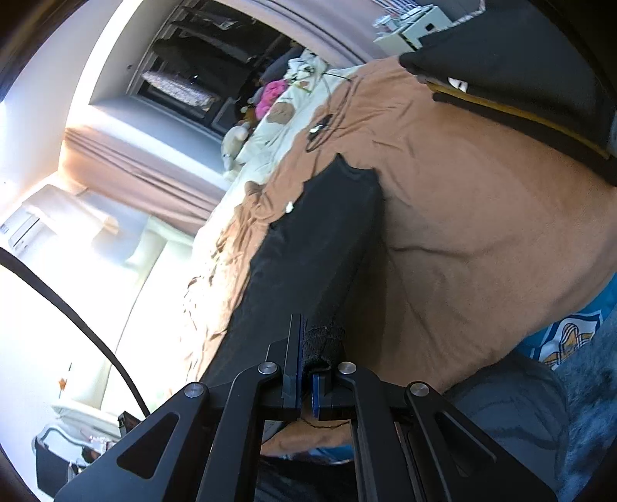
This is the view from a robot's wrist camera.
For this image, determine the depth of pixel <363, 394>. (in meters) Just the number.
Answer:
0.067
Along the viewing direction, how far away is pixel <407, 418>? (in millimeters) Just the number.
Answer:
63
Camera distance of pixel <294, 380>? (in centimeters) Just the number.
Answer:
7.8
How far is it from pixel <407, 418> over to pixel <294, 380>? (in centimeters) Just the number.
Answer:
4.2
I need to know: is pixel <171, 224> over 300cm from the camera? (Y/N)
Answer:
N
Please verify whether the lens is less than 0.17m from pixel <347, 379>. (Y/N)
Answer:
Y
